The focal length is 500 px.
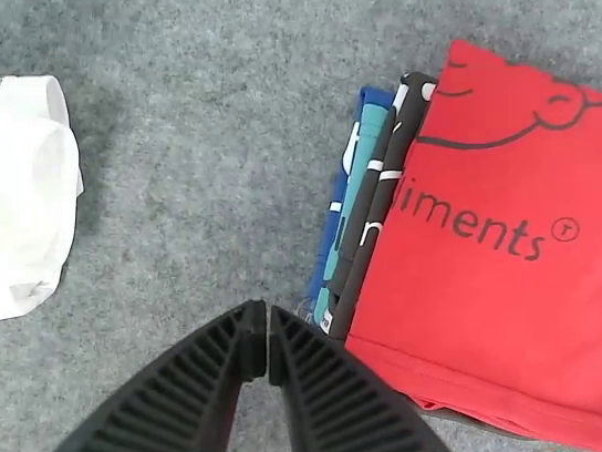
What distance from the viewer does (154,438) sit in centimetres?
8.4

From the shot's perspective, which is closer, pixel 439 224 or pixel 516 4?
pixel 439 224

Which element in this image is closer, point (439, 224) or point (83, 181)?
point (439, 224)

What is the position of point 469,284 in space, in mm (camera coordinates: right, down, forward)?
(79, 27, 234)

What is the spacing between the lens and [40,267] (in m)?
0.258

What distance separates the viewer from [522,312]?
0.773ft

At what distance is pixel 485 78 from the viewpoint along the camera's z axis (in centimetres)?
23.3

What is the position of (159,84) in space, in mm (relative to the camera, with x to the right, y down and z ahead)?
(-76, -76, 272)

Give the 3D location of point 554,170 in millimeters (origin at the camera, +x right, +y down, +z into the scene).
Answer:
(118, -26, 232)

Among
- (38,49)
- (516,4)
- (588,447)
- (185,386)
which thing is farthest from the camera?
(516,4)

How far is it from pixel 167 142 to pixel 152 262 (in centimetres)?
6.6

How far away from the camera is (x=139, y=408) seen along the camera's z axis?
0.090 metres

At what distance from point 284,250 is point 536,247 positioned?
0.428 feet

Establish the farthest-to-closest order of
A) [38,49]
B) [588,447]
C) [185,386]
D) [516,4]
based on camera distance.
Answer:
[516,4]
[38,49]
[588,447]
[185,386]

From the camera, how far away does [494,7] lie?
299 mm

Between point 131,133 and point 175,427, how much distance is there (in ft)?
0.703

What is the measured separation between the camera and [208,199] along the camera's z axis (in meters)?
0.279

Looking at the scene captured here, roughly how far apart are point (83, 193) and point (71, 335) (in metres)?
0.077

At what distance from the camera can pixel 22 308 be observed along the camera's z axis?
0.850 ft

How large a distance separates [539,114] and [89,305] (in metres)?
0.247

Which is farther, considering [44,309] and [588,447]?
[44,309]

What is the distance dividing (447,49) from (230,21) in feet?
0.415

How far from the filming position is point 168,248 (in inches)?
10.90
